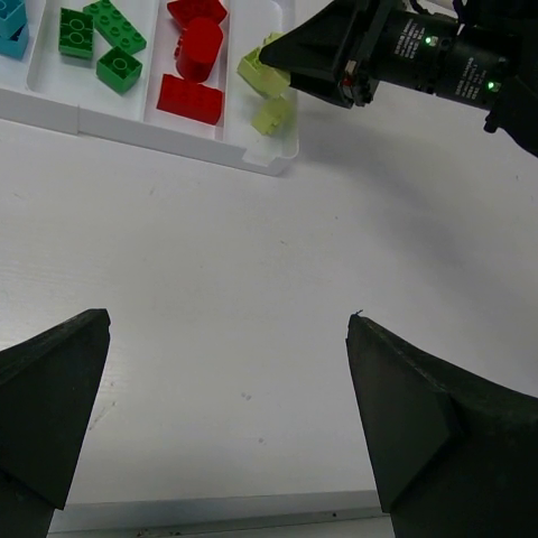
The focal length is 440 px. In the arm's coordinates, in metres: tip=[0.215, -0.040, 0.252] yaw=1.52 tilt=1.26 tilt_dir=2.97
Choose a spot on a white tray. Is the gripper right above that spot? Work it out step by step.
White tray: at (57, 107)
Spot straight below the gripper: (133, 387)
Offset right in the picture ≈ -0.091 m
Offset up in the picture ≈ 0.231 m
Picture right, in the arm's axes = (cos(yaw), sin(yaw)) = (cos(1.52), sin(1.52)) = (0.051, 0.999)
Picture up, in the arm's axes = (-sin(yaw), cos(yaw)) = (-0.999, 0.051)
Move = offset right × picture right + offset up × picture up = -0.091 × (0.051, 0.999) + 0.231 × (-0.999, 0.051) = (-0.235, -0.079) m
Goal = tip + move = (0.215, -0.040) + (-0.235, -0.079) = (-0.020, -0.119) m
Distance to move = √((-0.235)² + (-0.079)²) = 0.248 m
Lined up (within 0.02 m)? 0.248 ≥ 0.02, so no
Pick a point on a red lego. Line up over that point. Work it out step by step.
Red lego: at (189, 100)
Spot straight below the gripper: (133, 387)
Offset right in the picture ≈ 0.027 m
Offset up in the picture ≈ 0.282 m
Picture right, in the arm's axes = (cos(yaw), sin(yaw)) = (cos(1.52), sin(1.52)) = (0.051, 0.999)
Picture up, in the arm's axes = (-sin(yaw), cos(yaw)) = (-0.999, 0.051)
Move = offset right × picture right + offset up × picture up = 0.027 × (0.051, 0.999) + 0.282 × (-0.999, 0.051) = (-0.280, 0.041) m
Goal = tip + move = (0.215, -0.040) + (-0.280, 0.041) = (-0.065, 0.001) m
Distance to move = √((-0.280)² + 0.041²) = 0.283 m
Lined up before moving (within 0.02 m)? 0.283 ≥ 0.02, so no
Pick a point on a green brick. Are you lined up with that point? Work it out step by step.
Green brick: at (75, 22)
Spot straight below the gripper: (133, 387)
Offset right in the picture ≈ -0.090 m
Offset up in the picture ≈ 0.338 m
Picture right, in the arm's axes = (cos(yaw), sin(yaw)) = (cos(1.52), sin(1.52)) = (0.051, 0.999)
Picture up, in the arm's axes = (-sin(yaw), cos(yaw)) = (-0.999, 0.051)
Move = offset right × picture right + offset up × picture up = -0.090 × (0.051, 0.999) + 0.338 × (-0.999, 0.051) = (-0.342, -0.073) m
Goal = tip + move = (0.215, -0.040) + (-0.342, -0.073) = (-0.127, -0.113) m
Distance to move = √((-0.342)² + (-0.073)²) = 0.350 m
Lined up (within 0.02 m)? 0.350 ≥ 0.02, so no
